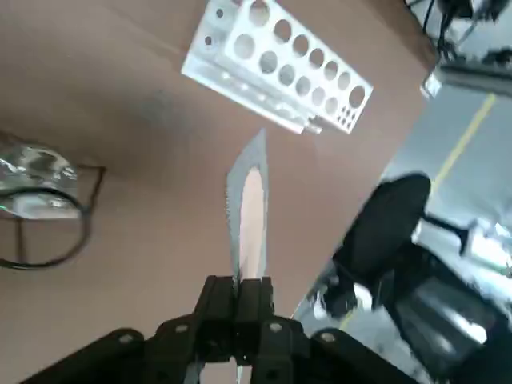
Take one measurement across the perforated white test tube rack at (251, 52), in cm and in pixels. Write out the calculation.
Actual size ≈ 23.8 cm
Edge pixels: (200, 23), (363, 108)
Size in the image = √((363 - 200)² + (108 - 23)²) = 184 px
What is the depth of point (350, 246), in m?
1.385
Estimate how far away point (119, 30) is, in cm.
32.7
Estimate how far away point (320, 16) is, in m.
0.439
